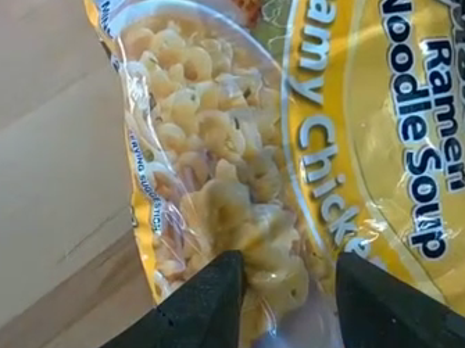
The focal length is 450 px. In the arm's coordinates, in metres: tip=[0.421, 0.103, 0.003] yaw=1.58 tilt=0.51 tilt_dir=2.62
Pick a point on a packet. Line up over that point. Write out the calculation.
Packet: at (308, 51)
Going straight down, the gripper lands at: (288, 271)
Offset right in the image: about -0.004 m
Offset up in the image: about 0.046 m
Image right, in the arm's axes = (cos(yaw), sin(yaw)) = (cos(1.58), sin(1.58)) = (-0.009, 1.000)
Image up, in the arm's axes = (-sin(yaw), cos(yaw)) = (-1.000, -0.009)
Move = offset right * image right + offset up * image up = -0.004 * (-0.009, 1.000) + 0.046 * (-1.000, -0.009) = (-0.046, -0.004) m
Target = tip + move = (0.421, 0.103) + (-0.046, -0.004) = (0.375, 0.099) m
Length of the move = sqrt((-0.046)^2 + (-0.004)^2) = 0.046 m
Lined up before the move (within 0.02 m)? 0.046 >= 0.02, so no
